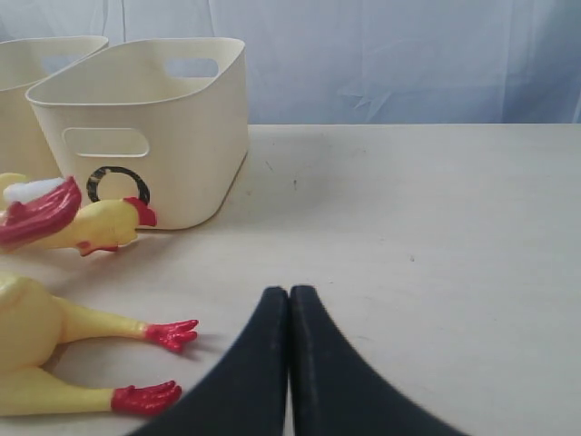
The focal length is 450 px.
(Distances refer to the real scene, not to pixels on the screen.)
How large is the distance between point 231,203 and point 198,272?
11.8 cm

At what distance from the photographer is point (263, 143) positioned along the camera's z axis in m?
0.639

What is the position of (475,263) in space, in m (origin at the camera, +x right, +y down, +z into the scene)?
(0.164, 0.056, 0.397)

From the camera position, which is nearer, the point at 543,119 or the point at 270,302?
the point at 270,302

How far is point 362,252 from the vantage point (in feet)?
1.373

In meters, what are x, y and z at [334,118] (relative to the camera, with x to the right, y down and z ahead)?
(0.082, -0.148, 0.814)

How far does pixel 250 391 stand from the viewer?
0.071 m

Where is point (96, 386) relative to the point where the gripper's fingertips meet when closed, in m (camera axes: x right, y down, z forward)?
(-0.133, 0.097, 0.192)

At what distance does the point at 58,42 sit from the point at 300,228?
45.6cm

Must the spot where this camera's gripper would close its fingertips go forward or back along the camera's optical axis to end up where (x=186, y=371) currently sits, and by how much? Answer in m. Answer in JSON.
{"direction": "forward", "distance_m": 0.198}

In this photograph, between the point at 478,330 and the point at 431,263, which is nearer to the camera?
the point at 478,330

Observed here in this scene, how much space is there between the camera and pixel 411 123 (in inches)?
31.06

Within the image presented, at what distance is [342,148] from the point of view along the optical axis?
0.613 m

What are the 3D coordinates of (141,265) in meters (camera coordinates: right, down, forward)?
(-0.139, 0.062, 0.421)

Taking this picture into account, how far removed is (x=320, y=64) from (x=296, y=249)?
440 millimetres

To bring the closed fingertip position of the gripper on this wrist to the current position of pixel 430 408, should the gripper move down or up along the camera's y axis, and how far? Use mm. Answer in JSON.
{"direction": "down", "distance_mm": 100}

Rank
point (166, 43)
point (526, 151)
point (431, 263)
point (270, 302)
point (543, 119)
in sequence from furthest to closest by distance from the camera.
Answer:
point (543, 119)
point (166, 43)
point (526, 151)
point (431, 263)
point (270, 302)

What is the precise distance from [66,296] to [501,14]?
0.680 m

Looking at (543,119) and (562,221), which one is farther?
(543,119)

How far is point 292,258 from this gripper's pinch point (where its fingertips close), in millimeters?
299

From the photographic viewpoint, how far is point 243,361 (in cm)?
8.0

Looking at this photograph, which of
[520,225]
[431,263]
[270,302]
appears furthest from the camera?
[520,225]

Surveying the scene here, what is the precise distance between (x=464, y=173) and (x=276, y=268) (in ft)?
0.885

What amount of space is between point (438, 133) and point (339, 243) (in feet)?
0.951

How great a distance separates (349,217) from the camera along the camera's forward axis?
470 millimetres

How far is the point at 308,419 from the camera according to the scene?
0.208 feet

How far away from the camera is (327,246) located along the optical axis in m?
0.430
